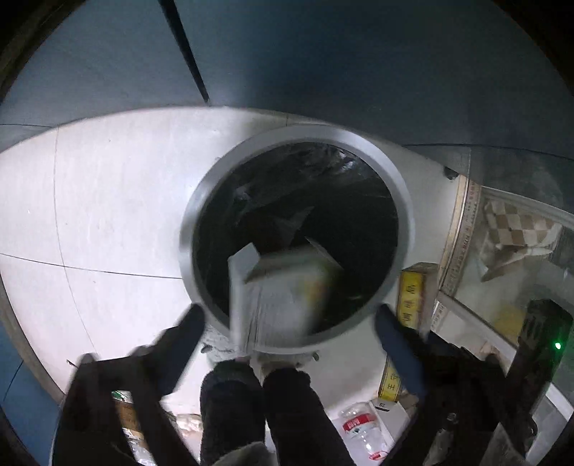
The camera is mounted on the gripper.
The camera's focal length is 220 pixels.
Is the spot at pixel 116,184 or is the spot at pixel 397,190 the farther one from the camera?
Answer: The spot at pixel 116,184.
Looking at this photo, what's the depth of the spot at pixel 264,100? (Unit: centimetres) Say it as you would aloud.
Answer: Twenty-seven centimetres.
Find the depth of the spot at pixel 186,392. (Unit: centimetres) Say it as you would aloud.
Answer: Fifty-eight centimetres.
